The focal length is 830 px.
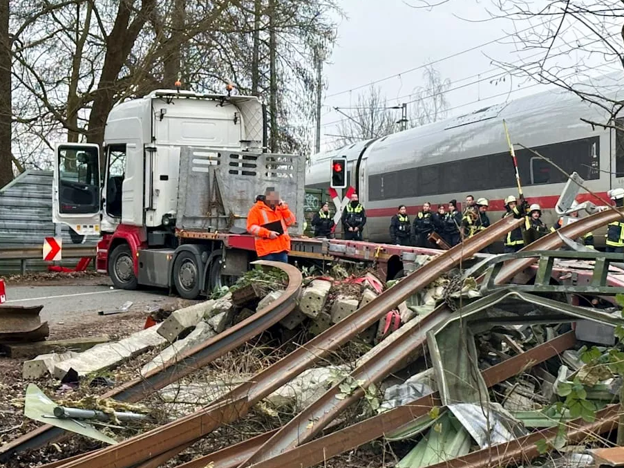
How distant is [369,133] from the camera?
152ft

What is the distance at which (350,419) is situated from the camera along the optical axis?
4.65m

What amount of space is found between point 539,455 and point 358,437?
0.89 metres

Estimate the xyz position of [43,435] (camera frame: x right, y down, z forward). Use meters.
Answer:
(-1.50, 1.12, 4.61)

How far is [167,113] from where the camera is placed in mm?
13619

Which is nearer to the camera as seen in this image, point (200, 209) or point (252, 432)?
point (252, 432)

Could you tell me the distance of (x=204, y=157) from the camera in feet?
43.6

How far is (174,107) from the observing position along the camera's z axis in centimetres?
1369

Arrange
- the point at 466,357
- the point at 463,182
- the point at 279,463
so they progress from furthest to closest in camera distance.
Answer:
the point at 463,182
the point at 466,357
the point at 279,463

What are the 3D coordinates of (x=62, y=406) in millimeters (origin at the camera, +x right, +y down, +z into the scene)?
(-1397, 968, 4631)

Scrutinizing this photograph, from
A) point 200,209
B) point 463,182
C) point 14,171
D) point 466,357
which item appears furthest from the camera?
point 14,171

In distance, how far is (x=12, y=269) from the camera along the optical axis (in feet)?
58.4

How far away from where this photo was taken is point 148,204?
45.4ft

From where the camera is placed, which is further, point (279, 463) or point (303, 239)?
point (303, 239)

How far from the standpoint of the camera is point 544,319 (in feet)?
15.6

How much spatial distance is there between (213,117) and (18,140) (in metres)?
8.25

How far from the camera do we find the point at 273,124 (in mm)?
20234

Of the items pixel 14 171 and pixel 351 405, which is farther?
pixel 14 171

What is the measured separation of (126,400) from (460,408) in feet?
7.24

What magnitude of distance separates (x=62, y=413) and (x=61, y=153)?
36.0 ft

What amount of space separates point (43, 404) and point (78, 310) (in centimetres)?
753

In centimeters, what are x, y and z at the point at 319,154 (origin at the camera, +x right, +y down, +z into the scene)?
(26, -274, 2845)

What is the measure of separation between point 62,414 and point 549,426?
2580 mm
